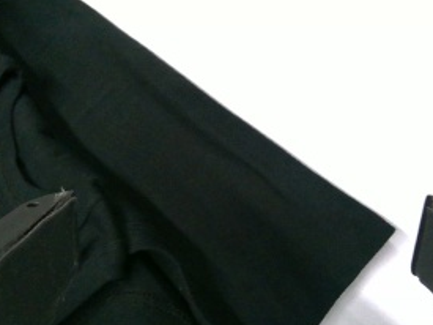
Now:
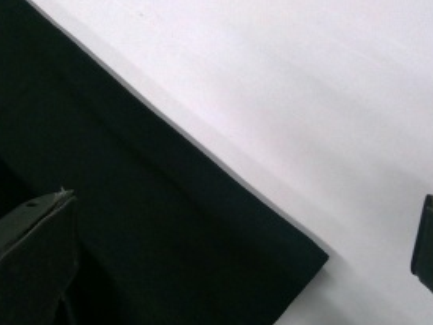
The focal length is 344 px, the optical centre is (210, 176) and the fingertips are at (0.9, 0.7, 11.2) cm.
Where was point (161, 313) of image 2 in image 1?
[249, 279]
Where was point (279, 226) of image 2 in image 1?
[347, 204]
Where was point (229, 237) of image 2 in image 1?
[304, 215]
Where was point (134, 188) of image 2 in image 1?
[217, 176]
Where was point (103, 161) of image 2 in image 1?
[187, 154]
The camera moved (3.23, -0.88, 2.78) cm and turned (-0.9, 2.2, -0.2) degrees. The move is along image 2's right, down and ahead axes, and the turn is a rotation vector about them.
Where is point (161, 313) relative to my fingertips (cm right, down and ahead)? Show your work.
Match in image 1: (249, 279)
Lens distortion: small
Corrected for the turn = (249, 279) rotated by (0.9, -2.2, 0.2) degrees = (235, 273)
Disparity in x = 235 − 161 = 74 px
Pixels from centre = 235 − 210 = 25 px
Depth = (focal length × move right − pixels from centre × move ahead) ÷ disparity = (344 × 3.23 − 25 × 2.78) ÷ 74 = (1111.12 − 69.5) ÷ 74 = 1041.62 ÷ 74 = 14.1 cm
Right of the camera = (x − centre x) × depth ÷ focal length = (161 − 210) × 14.1 ÷ 344 = -2.0 cm
Down from the camera = (y − centre y) × depth ÷ focal length = (313 − 176) × 14.1 ÷ 344 = 5.6 cm
Offset = (right, down, depth) − fingertips = (-2.0, 5.6, 14.1) − (0.9, 0.7, 11.2) = (-2.9, 4.9, 2.9) cm
If I closed now, would that point be between the fingertips? no
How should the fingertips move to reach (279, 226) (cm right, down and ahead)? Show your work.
Match in image 1: (347, 204)
Lens distortion: small
Corrected for the turn = (347, 204) rotated by (0.9, -2.2, 0.2) degrees = (332, 199)
Disparity in x = 332 − 279 = 53 px
Pixels from centre = 332 − 210 = 122 px
Depth = (focal length × move right − pixels from centre × move ahead) ÷ disparity = (344 × 3.23 − 122 × 2.78) ÷ 53 = (1111.12 − 339.16) ÷ 53 = 771.96 ÷ 53 = 14.6 cm
Right of the camera = (x − centre x) × depth ÷ focal length = (279 − 210) × 14.6 ÷ 344 = 2.9 cm
Down from the camera = (y − centre y) × depth ÷ focal length = (226 − 176) × 14.6 ÷ 344 = 2.1 cm
Offset = (right, down, depth) − fingertips = (2.9, 2.1, 14.6) − (0.9, 0.7, 11.2) = (2.0, 1.4, 3.4) cm
If I closed now, would that point be between the fingertips? no
